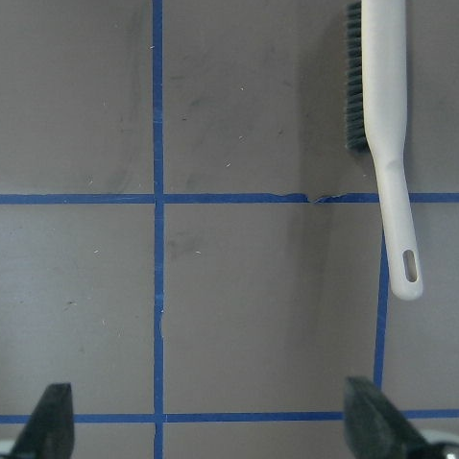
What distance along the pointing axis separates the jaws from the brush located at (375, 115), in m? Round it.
About 0.25 metres.
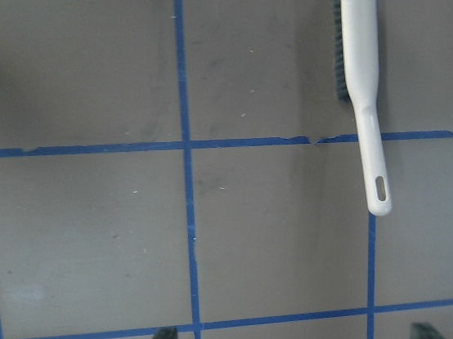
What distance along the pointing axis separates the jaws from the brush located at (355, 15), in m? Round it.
About 0.27 metres.
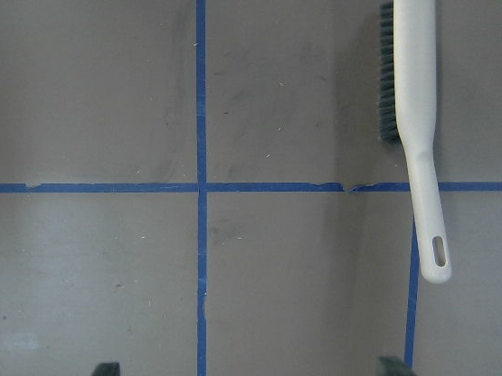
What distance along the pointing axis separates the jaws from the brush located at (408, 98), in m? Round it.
About 0.24 metres.
